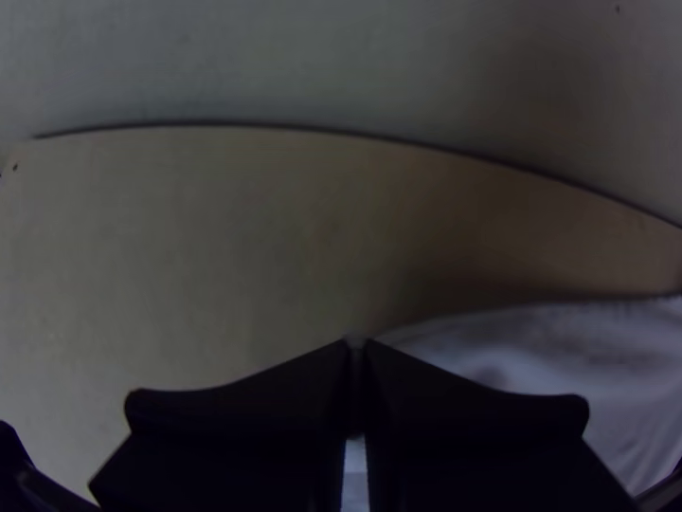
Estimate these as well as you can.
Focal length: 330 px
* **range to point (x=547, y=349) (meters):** 0.169
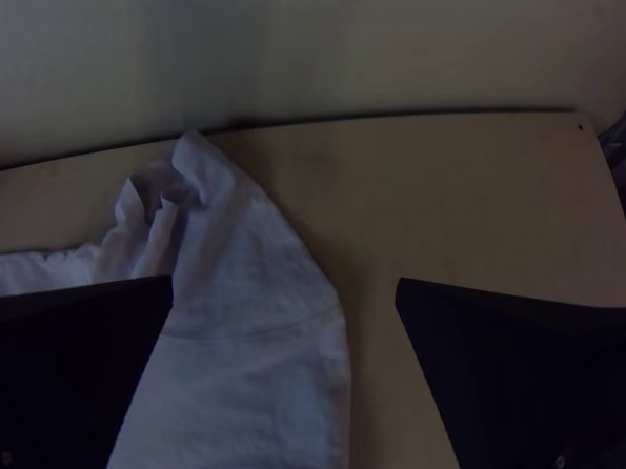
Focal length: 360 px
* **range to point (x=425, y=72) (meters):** 0.278
